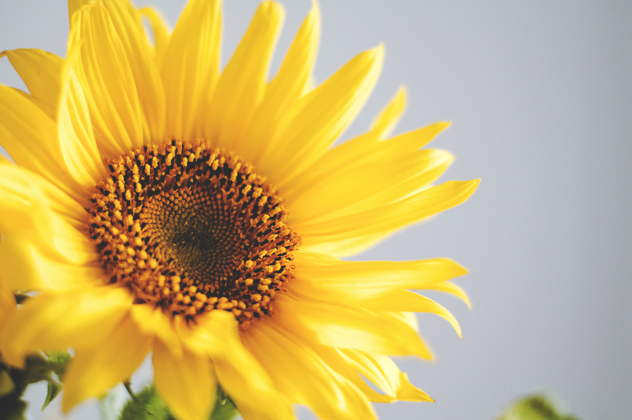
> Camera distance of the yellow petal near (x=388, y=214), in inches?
Approximately 7.2 in.
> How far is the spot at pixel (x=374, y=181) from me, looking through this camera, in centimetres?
Roughly 18.8 cm from the viewpoint.
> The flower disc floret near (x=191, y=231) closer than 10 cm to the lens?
No.
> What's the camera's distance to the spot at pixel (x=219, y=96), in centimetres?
That's 19.7 cm.
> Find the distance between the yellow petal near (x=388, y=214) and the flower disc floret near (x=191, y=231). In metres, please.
0.063 m
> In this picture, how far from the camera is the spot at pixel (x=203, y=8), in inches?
Roughly 7.1 in from the viewpoint.
